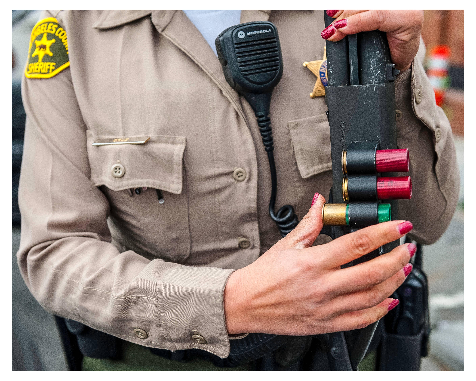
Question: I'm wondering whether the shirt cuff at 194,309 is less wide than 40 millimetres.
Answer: no

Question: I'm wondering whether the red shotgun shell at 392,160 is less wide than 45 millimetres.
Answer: yes

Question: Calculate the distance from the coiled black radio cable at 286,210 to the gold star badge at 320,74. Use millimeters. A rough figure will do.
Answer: ~174 millimetres

